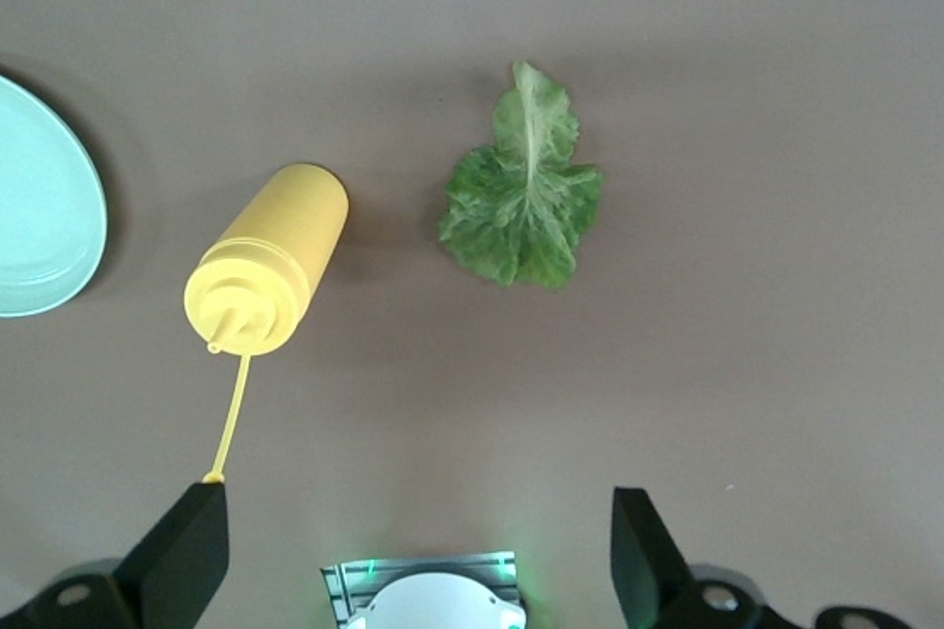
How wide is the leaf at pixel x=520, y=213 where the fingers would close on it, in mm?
Maybe 106 millimetres.

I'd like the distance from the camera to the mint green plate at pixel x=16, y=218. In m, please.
It's 0.497 metres away.

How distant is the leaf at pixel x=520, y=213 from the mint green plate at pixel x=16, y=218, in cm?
~38.5 centimetres

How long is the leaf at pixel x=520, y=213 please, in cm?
15.1 centimetres end to end.

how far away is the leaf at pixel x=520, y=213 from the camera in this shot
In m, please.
0.486 metres.

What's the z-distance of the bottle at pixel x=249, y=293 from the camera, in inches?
Its depth is about 13.3 inches.

